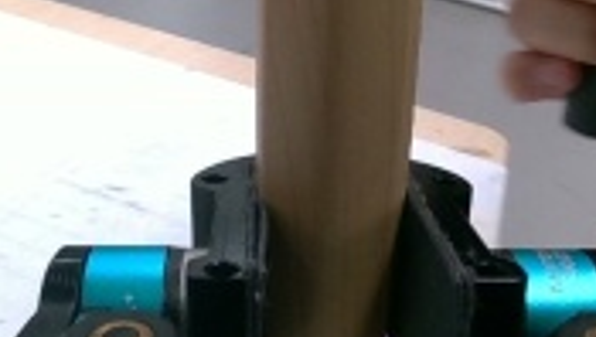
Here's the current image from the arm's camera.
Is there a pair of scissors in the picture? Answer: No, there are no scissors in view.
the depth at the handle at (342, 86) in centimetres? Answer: approx. 8.3 centimetres
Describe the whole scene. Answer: A smooth wooden pole stands upright between the black jaws of a gripper, which has bright blue metallic parts on both sides. Behind it is a white surface with a tan edge, with a grey area beyond. Part of a person's hand shows at the upper right, next to a dark object.
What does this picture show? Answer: It shows a close view of a black and blue gripper around a light brown wooden pole, with a white surface and part of a hand behind it.
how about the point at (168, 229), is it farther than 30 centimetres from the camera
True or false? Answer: true
